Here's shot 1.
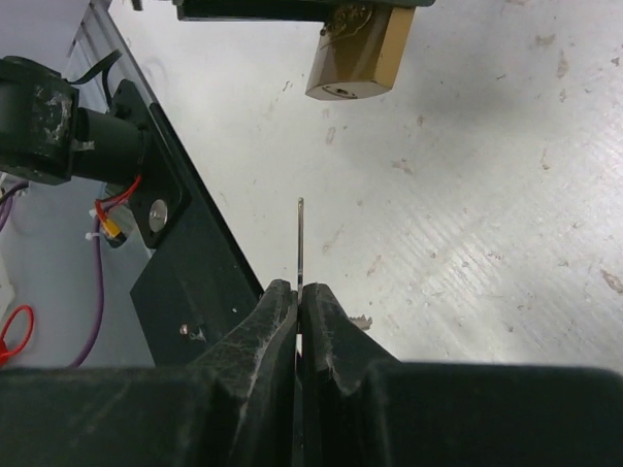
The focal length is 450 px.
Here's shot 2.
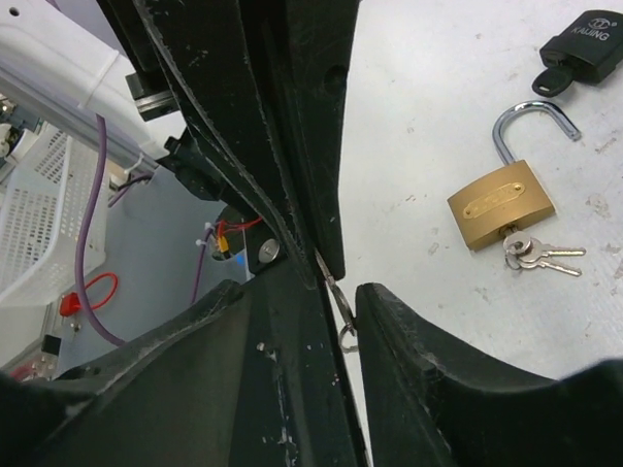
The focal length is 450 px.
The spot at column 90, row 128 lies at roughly 0.693m from the camera.
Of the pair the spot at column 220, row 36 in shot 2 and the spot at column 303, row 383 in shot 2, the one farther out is the spot at column 303, row 383 in shot 2.
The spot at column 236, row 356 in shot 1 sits 0.084m from the camera.
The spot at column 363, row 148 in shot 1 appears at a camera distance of 0.270m.
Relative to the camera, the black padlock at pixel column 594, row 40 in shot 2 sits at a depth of 0.344m.
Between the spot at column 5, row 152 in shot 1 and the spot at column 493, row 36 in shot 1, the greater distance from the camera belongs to the spot at column 5, row 152 in shot 1.
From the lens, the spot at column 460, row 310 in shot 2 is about 0.341m away.
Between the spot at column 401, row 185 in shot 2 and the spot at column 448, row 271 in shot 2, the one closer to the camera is the spot at column 448, row 271 in shot 2.
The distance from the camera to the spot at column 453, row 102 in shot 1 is 0.235m.
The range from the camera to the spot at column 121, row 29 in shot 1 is 0.527m.
